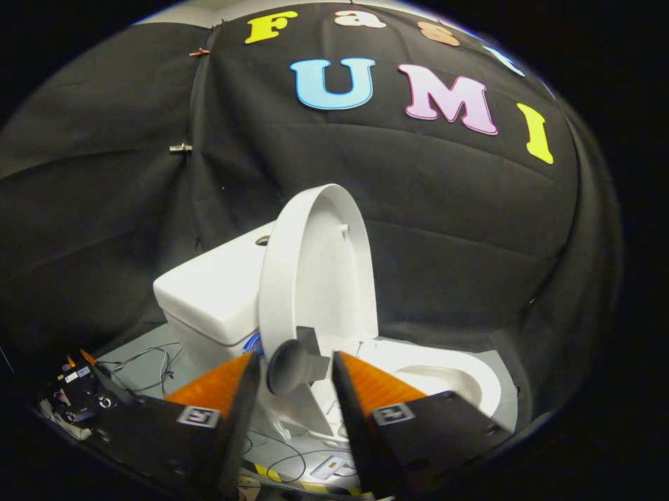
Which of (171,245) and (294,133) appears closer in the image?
(294,133)

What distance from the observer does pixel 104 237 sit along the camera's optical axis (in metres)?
0.562

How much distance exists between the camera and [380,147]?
0.708 m

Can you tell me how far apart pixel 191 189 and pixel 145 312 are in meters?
0.744

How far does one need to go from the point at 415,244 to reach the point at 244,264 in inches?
28.26

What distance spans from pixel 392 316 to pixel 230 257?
879mm

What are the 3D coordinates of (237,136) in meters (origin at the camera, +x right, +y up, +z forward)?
(-0.387, 0.570, 0.794)

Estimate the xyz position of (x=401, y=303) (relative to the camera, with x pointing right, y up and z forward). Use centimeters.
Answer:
(28.9, -25.0, 92.2)

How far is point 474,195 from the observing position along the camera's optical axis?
691mm

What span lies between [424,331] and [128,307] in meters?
1.385

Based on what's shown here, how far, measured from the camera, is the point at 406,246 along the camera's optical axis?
0.829 metres

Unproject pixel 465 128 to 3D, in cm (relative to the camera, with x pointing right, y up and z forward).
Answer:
(49.3, 49.9, 60.2)

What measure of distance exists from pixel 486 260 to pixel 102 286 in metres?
1.597

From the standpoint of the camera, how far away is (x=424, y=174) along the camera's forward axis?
2.331ft

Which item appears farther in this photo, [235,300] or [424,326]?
[424,326]

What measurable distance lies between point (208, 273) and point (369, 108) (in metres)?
0.804

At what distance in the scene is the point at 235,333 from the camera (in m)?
0.152

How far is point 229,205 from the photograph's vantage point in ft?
3.085

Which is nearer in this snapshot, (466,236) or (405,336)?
(466,236)

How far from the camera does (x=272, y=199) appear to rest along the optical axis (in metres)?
0.878

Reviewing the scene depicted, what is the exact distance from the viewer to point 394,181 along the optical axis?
747 millimetres
